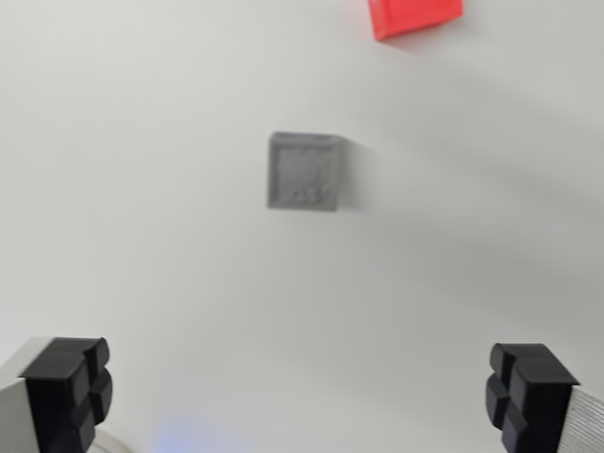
**Report the depth value at point (53, 273). [centimeters] Use a full sentence.**
The range from the camera to point (53, 273) is 43.5 cm.

**How far apart are point (78, 162) and point (53, 273) in real space, point to point? [centimeters] Use a full sentence.**
The distance of point (78, 162) from point (53, 273) is about 10.6 cm.

**distance from camera to point (119, 60)? [centimeters] Use a full sentence.**
The camera is separated from point (119, 60) by 38.4 cm.

**Less than 70 cm between the lens and point (581, 277)? Yes or no?**
yes

**Is point (78, 162) more than 30 cm from where the picture was taken? Yes or no?**
yes

**What's the spatial distance between point (119, 60) and point (477, 175)? [centimeters] Use a full sentence.**
The vector from point (119, 60) to point (477, 175) has a length of 30.8 cm.

**Let me know the depth of point (477, 175). [centimeters] Use a full sentence.**
Point (477, 175) appears at a camera distance of 40.8 cm.

